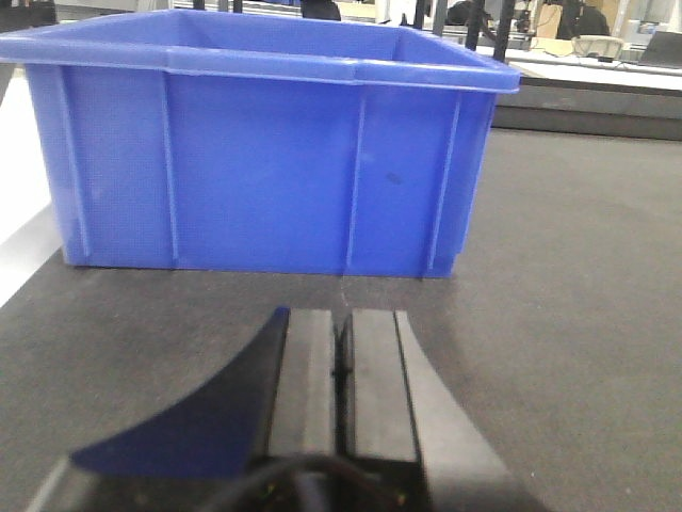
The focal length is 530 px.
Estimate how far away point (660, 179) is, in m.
0.771
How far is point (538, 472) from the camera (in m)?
0.267
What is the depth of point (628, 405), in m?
0.316
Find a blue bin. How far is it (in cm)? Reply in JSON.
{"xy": [218, 141], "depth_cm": 37.6}
